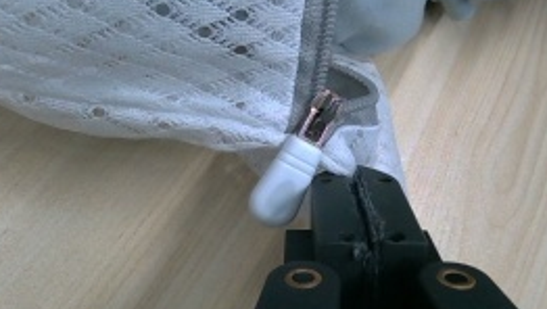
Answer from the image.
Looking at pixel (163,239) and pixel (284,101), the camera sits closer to pixel (284,101).
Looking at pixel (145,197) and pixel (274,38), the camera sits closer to pixel (274,38).
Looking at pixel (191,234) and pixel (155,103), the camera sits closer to pixel (155,103).
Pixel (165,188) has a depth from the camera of 4.7 inches.
